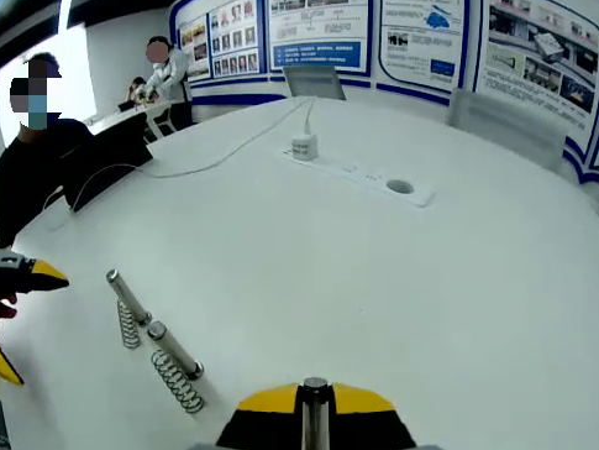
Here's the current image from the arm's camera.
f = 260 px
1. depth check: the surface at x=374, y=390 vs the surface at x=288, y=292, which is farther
surface at x=288, y=292
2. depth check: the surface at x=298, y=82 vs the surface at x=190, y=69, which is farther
surface at x=190, y=69
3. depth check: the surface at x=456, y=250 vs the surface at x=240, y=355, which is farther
surface at x=456, y=250
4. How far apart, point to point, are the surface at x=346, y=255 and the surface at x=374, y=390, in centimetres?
13
